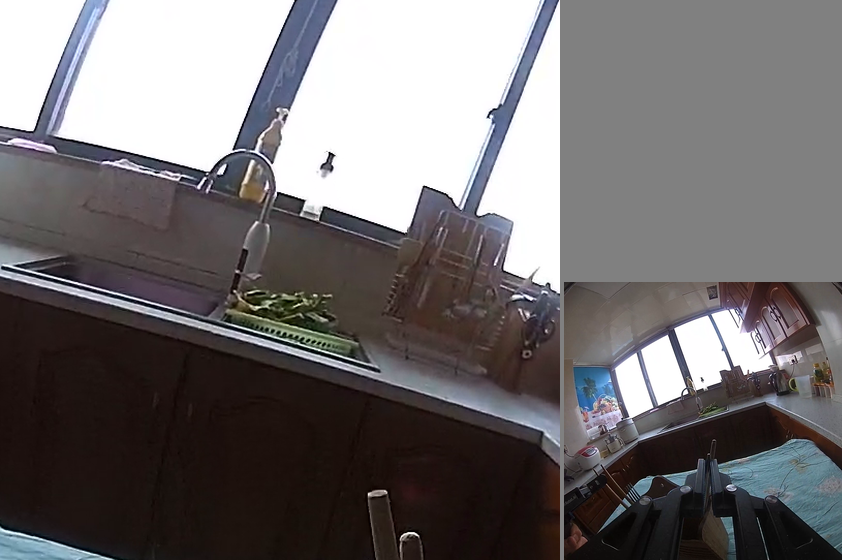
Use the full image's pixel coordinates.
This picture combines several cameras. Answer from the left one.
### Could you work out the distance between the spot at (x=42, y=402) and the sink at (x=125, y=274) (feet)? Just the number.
1.7

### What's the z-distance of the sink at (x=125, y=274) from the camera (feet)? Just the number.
5.4

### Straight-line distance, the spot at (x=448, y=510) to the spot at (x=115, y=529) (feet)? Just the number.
2.3

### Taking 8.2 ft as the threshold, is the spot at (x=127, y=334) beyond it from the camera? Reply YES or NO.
NO

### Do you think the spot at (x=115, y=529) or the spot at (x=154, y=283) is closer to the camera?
spot at (x=115, y=529)

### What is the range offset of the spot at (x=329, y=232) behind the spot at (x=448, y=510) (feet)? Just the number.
1.7

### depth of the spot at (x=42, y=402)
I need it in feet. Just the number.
3.9

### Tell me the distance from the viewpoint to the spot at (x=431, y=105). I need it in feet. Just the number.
6.2

